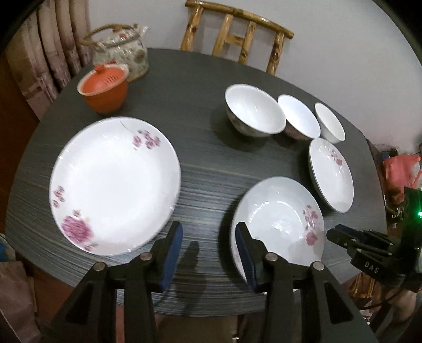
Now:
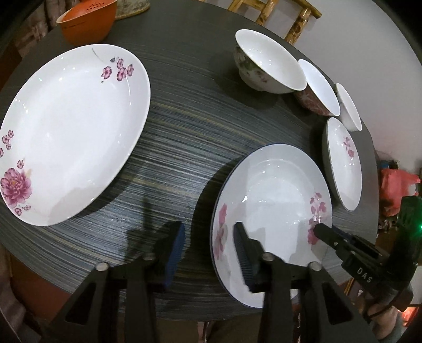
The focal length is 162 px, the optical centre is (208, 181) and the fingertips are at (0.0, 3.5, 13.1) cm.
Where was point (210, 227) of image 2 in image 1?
[229, 241]
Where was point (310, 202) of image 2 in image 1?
[303, 213]
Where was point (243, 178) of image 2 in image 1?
[248, 207]
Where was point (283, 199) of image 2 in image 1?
[278, 216]
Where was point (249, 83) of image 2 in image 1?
[242, 132]
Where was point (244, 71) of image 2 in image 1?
[237, 125]
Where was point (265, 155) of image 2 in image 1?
[262, 187]
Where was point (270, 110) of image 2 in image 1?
[262, 149]
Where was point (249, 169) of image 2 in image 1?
[251, 199]
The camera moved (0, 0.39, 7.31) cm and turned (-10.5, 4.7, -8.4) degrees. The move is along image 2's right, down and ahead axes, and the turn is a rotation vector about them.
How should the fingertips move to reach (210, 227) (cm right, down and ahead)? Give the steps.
In image 1: (229, 241)
Lens distortion: too large to triangulate
Depth: about 11.0 cm
Right of the camera = (x - centre x) * depth / focal length = (210 - 208) * 11.0 / 162 = 0.1 cm
Down from the camera = (y - centre y) * depth / focal length = (227 - 181) * 11.0 / 162 = 3.1 cm
Offset = (right, down, depth) - fingertips = (0.1, 3.1, 11.0) - (0.0, 3.5, 13.1) = (0.1, -0.4, -2.1) cm
If I closed now, would that point be between the fingertips? yes
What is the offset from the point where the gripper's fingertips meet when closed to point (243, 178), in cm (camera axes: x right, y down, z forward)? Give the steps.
In image 1: (248, 207)
Lens distortion: too large to triangulate
Depth: about 13.9 cm
Right of the camera = (x - centre x) * depth / focal length = (243 - 208) * 13.9 / 162 = 3.0 cm
Down from the camera = (y - centre y) * depth / focal length = (178 - 181) * 13.9 / 162 = -0.3 cm
Offset = (right, down, depth) - fingertips = (3.0, -0.3, 13.9) - (0.0, 3.5, 13.1) = (3.0, -3.8, 0.8) cm
If I closed now, would that point be between the fingertips? no
